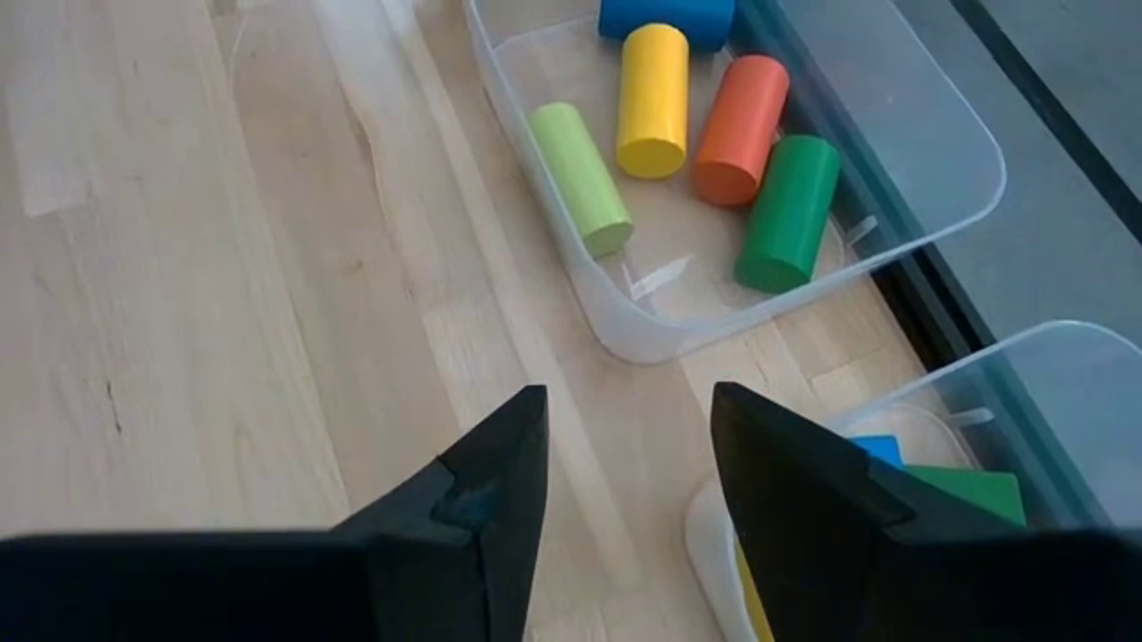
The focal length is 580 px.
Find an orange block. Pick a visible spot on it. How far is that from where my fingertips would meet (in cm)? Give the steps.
Where the fingertips would meet: at (629, 421), depth ~ 10.9 cm
Orange block: at (739, 132), depth ~ 24.5 cm
Ahead = object depth - fingertip depth = 24.5 - 10.9 = 13.6 cm
Right of the fingertips ~ 6.0 cm
Down from the fingertips ~ -9.9 cm
Distance = sqrt(ahead**2 + right**2 + down**2) = sqrt(13.6**2 + 6.0**2 + (-9.9)**2) = 17.9 cm
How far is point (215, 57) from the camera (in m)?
0.28
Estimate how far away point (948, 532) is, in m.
0.06
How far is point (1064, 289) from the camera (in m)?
1.27
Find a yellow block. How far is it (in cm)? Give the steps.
Pixel: (655, 47)
Opposite edges: (619, 99), (685, 101)
Size in pixels = sqrt((685 - 619)**2 + (101 - 99)**2) = 66 px
Real size ~ 2.9 cm
Depth = focal length * real size / size in pixels = 580 * 2.9 / 66 = 25.5 cm
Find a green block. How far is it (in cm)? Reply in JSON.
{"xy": [989, 489], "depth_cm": 21.6}
